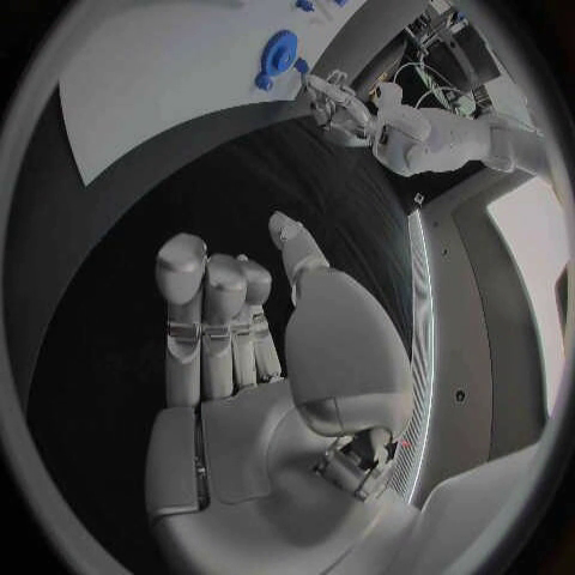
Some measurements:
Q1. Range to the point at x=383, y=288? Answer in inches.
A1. That's 52.4 inches.

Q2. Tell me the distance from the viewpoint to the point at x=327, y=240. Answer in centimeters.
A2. 100.6 centimeters.

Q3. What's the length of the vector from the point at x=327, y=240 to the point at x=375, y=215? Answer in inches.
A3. The distance is about 36.1 inches.

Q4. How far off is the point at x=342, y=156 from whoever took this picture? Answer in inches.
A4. The depth is 52.6 inches.

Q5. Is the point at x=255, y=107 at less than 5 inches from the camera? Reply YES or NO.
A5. NO

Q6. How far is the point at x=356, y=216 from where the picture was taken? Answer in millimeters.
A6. About 1257 millimeters.

